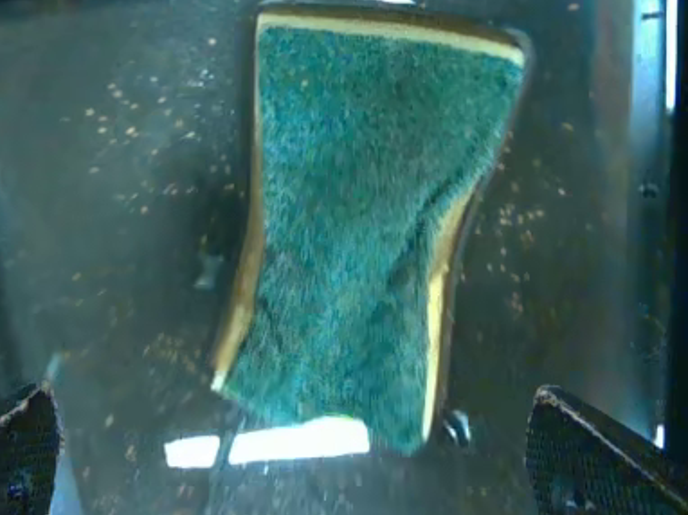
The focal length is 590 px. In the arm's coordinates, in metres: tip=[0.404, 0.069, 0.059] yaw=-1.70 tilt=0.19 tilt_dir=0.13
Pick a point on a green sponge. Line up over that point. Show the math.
Green sponge: at (370, 224)
Where the gripper would land: (299, 316)
Offset right in the image ≈ 0.015 m
Offset up in the image ≈ 0.022 m
Image right, in the arm's axes = (cos(yaw), sin(yaw)) = (cos(-1.70), sin(-1.70)) = (-0.129, -0.992)
Image up, in the arm's axes = (-sin(yaw), cos(yaw)) = (0.992, -0.129)
Move = offset right * image right + offset up * image up = 0.015 * (-0.129, -0.992) + 0.022 * (0.992, -0.129) = (0.020, -0.018) m
Goal = tip + move = (0.404, 0.069) + (0.020, -0.018) = (0.424, 0.051) m
Distance to move = sqrt(0.020^2 + (-0.018)^2) = 0.027 m
Already lined up (within 0.02 m)? 0.027 >= 0.02, so no
